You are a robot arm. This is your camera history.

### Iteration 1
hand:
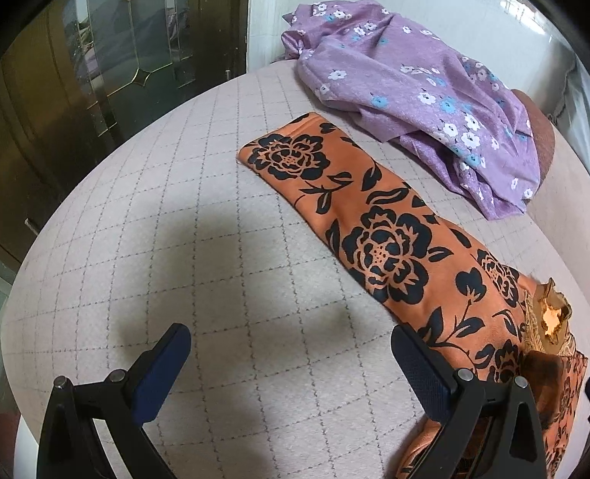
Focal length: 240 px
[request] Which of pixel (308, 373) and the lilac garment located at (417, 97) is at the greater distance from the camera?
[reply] lilac garment located at (417, 97)
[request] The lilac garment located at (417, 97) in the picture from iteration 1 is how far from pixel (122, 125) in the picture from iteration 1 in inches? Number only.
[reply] 26.9
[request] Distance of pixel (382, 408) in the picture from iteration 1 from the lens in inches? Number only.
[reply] 4.8

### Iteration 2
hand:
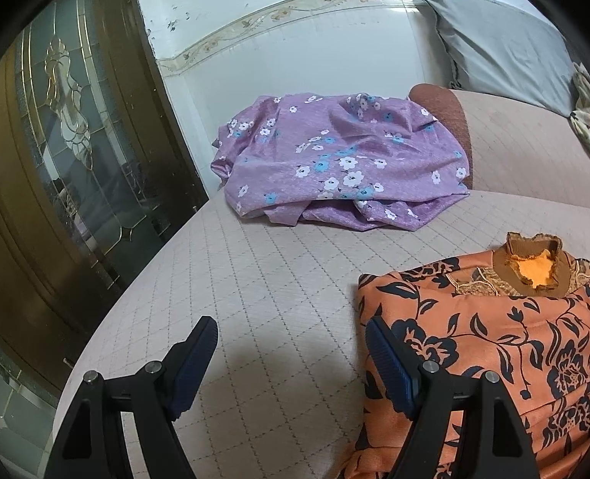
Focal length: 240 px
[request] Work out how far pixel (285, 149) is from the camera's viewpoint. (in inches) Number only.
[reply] 18.7
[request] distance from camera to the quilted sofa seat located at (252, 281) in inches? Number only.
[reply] 11.7
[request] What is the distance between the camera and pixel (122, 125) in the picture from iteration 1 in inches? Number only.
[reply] 18.4

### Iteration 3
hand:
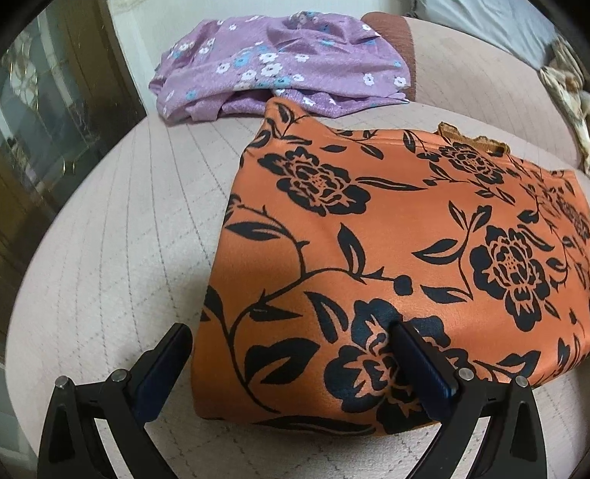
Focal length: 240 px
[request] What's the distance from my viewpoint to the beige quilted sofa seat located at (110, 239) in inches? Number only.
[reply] 7.4
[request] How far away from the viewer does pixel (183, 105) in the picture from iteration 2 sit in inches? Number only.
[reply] 31.4
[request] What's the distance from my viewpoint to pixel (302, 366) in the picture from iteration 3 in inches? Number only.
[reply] 3.1
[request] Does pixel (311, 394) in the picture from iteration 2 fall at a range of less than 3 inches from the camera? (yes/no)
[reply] no
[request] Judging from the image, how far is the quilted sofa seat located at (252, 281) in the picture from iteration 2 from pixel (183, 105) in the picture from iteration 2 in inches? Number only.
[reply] 35.5
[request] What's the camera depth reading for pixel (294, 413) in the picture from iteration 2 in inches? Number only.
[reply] 5.9
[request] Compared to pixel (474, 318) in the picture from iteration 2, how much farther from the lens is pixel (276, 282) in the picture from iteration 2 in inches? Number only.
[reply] 5.2
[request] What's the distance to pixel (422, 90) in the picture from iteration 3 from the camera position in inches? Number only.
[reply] 14.4
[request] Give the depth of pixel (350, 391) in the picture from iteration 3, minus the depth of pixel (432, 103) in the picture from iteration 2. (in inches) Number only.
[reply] -13.3
